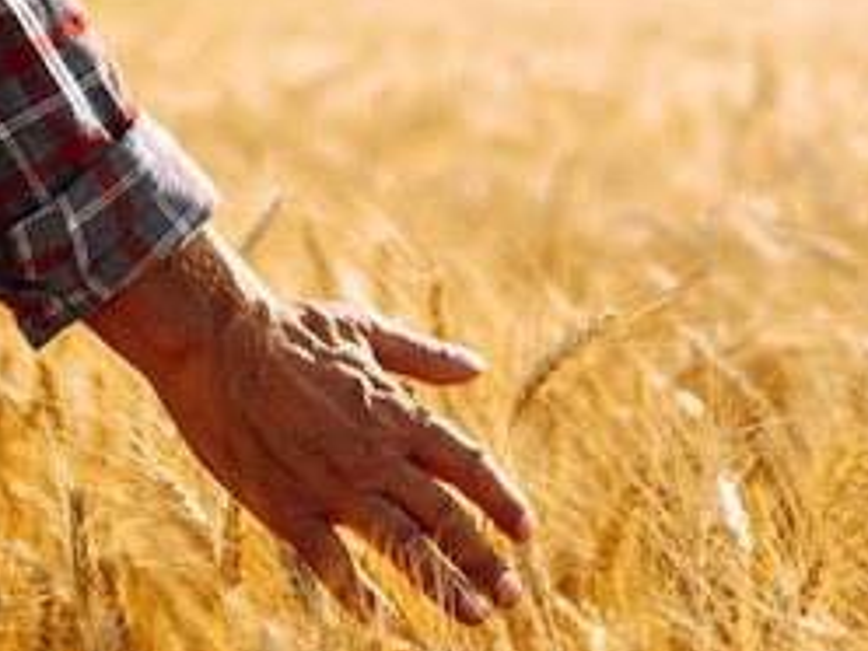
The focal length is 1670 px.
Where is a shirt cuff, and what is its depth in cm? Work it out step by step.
Position in the image: (99, 232)
Opposite edges: (8, 309), (190, 159)
Span in pixels = √((190 - 8)² + (309 - 159)²) = 236 px
True span ≈ 8.8 cm
Depth = focal length · true span / span in pixels = 1670 · 8.8 / 236 = 62.3 cm
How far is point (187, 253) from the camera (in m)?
0.650
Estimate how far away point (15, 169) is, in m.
0.615
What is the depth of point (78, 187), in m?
0.618
